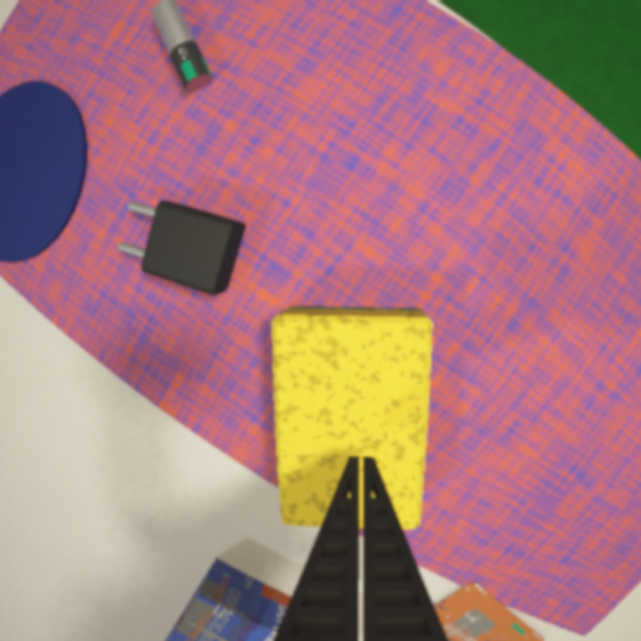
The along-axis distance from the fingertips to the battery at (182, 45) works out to 7.0 cm.
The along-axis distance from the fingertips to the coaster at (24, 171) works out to 7.2 cm.
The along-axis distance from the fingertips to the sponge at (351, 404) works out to 2.1 cm.
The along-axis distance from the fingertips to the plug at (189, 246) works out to 4.3 cm.
